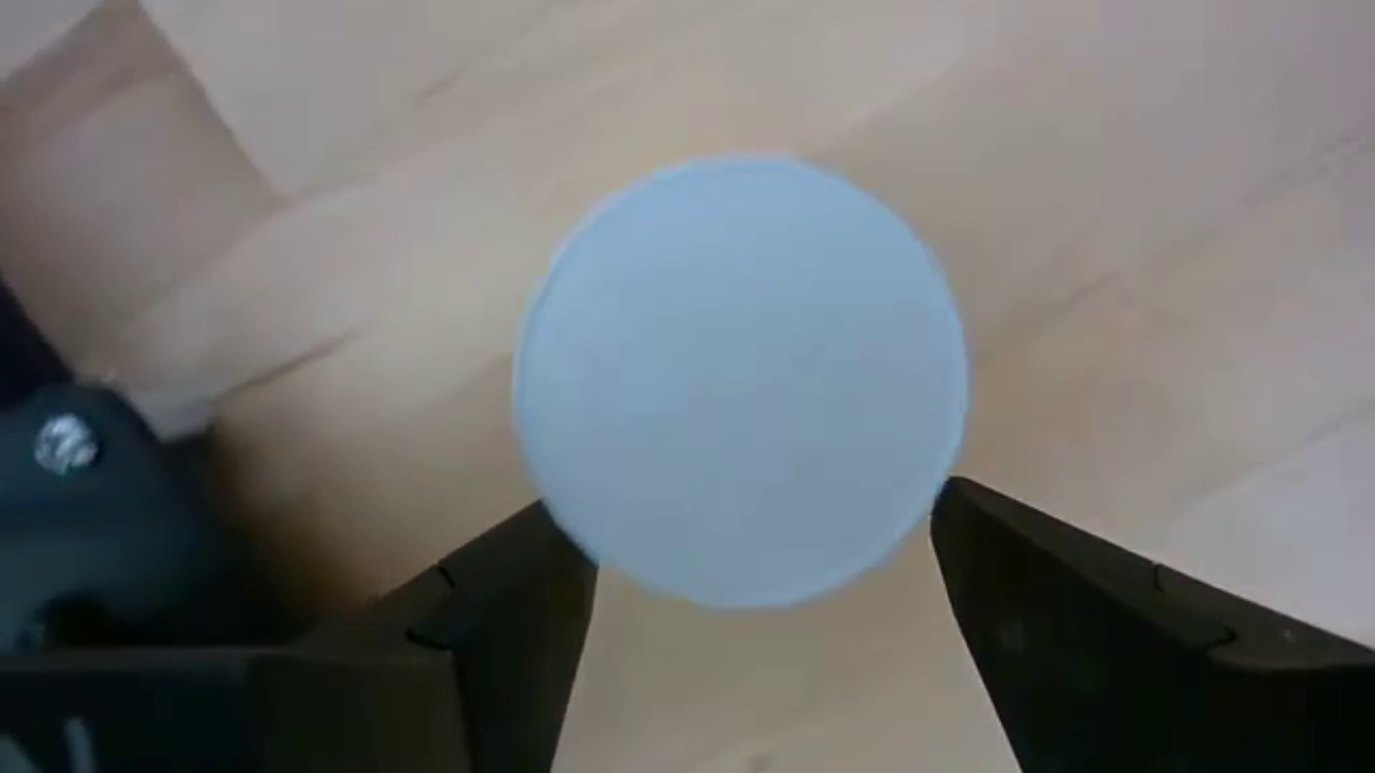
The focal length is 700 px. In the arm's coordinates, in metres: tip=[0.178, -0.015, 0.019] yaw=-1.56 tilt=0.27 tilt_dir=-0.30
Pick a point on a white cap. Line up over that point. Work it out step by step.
White cap: at (740, 376)
Going straight down, the gripper lands at: (757, 512)
Offset right in the image ≈ -0.009 m
Offset up in the image ≈ 0.024 m
Image right, in the arm's axes = (cos(yaw), sin(yaw)) = (cos(-1.56), sin(-1.56)) = (0.011, -1.000)
Image up, in the arm's axes = (-sin(yaw), cos(yaw)) = (1.000, 0.011)
Move = offset right · image right + offset up · image up = -0.009 · (0.011, -1.000) + 0.024 · (1.000, 0.011) = (0.024, 0.009) m
Target = tip + move = (0.178, -0.015) + (0.024, 0.009) = (0.202, -0.006) m
Distance to move = √(0.024² + 0.009²) = 0.026 m
Lined up already (within 0.02 m)? 0.026 ≥ 0.02, so no
